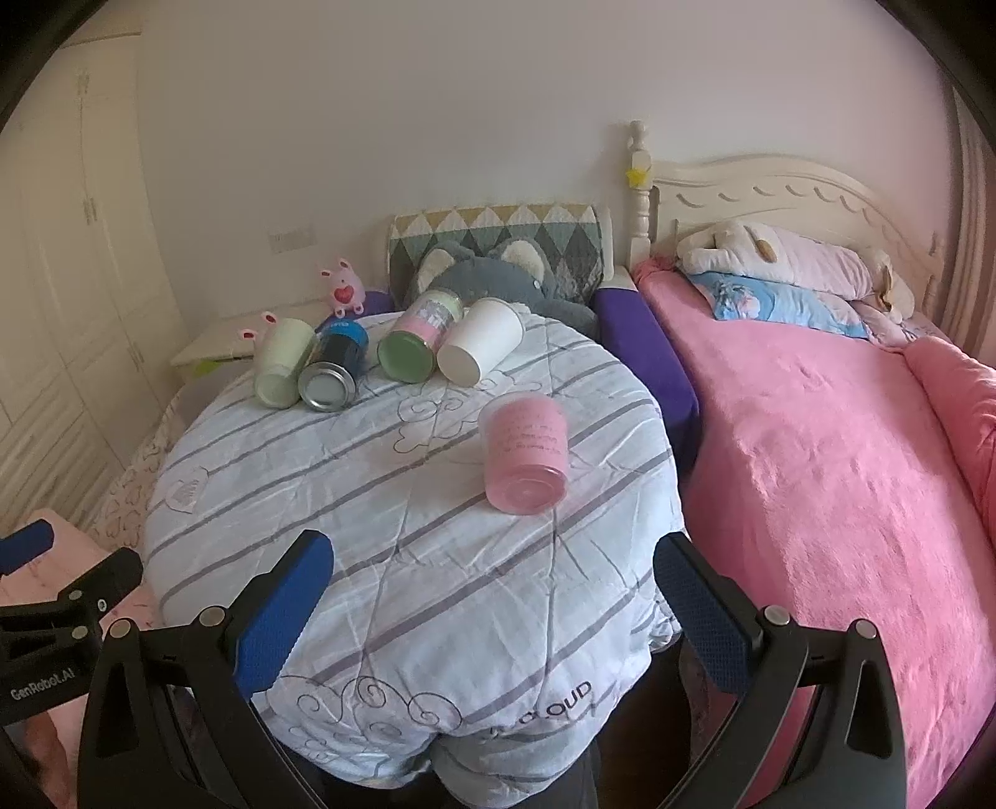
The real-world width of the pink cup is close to 5.8cm.
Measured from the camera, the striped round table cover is 26.5cm away.
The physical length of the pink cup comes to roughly 8.9cm.
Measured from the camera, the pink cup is 24.8cm away.
